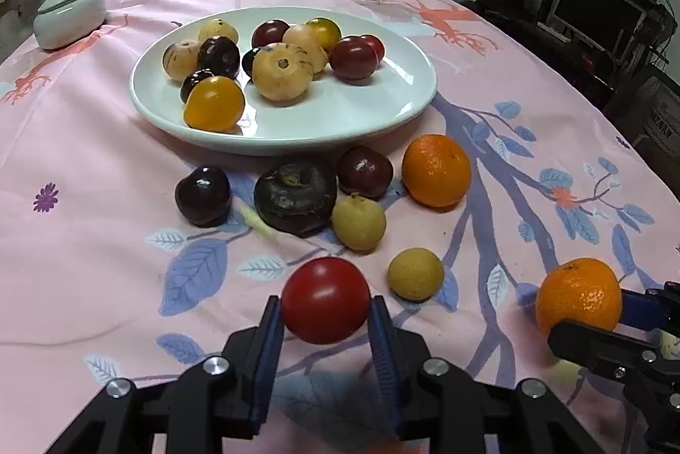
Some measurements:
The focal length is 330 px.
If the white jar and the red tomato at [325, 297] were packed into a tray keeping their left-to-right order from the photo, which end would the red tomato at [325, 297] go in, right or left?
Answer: Right.
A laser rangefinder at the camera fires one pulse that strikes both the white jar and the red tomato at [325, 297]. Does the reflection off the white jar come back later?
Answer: Yes.
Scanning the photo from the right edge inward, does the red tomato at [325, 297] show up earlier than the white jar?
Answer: Yes.
